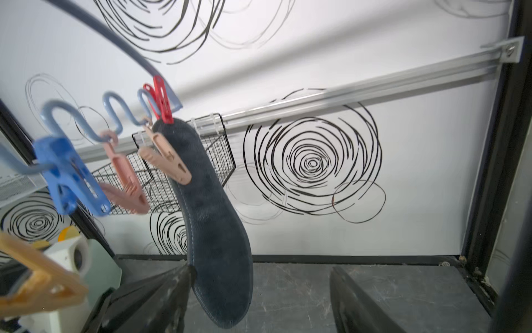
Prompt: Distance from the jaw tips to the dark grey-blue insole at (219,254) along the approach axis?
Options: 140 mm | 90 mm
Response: 90 mm

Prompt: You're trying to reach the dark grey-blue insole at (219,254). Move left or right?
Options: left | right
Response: left

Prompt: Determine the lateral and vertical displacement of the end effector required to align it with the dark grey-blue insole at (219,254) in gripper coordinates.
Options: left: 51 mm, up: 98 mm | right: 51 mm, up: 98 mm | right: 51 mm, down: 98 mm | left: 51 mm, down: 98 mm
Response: left: 51 mm, down: 98 mm

